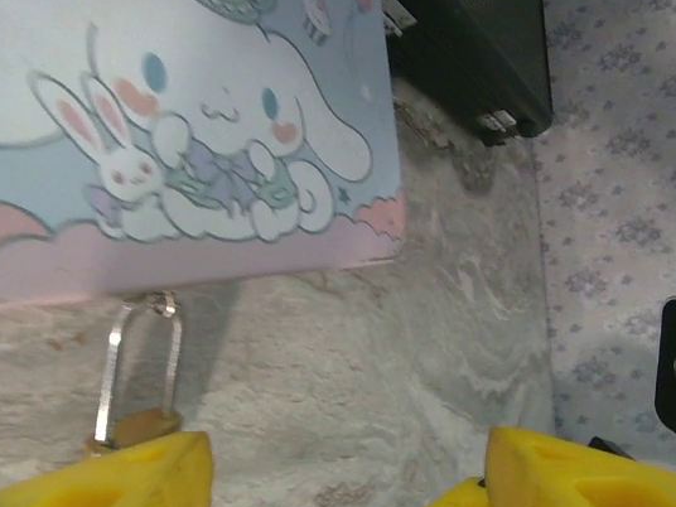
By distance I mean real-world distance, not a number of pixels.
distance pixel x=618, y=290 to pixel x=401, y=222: 55 cm
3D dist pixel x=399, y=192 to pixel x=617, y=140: 58 cm
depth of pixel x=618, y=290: 62 cm
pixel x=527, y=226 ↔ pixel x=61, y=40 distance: 54 cm
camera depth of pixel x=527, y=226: 56 cm
